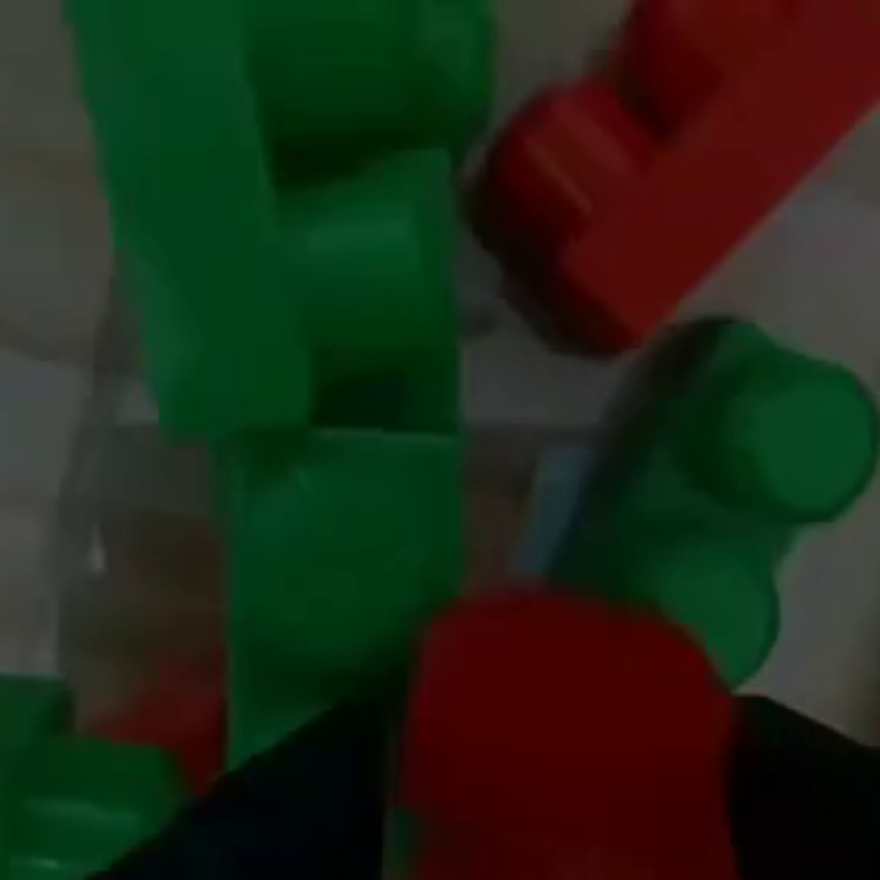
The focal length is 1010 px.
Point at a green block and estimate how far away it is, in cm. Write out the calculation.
Pixel: (343, 499)
Edges: (230, 598), (454, 592)
Size in the image = sqrt((454 - 230)**2 + (598 - 592)**2) = 224 px
Actual size ~ 2.8 cm
Depth = focal length * actual size / size in the image = 1010 * 2.8 / 224 = 12.6 cm
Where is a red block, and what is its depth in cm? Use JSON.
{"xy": [654, 157], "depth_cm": 15.4}
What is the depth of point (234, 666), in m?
0.129
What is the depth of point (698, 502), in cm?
16.7
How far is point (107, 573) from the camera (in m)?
0.188
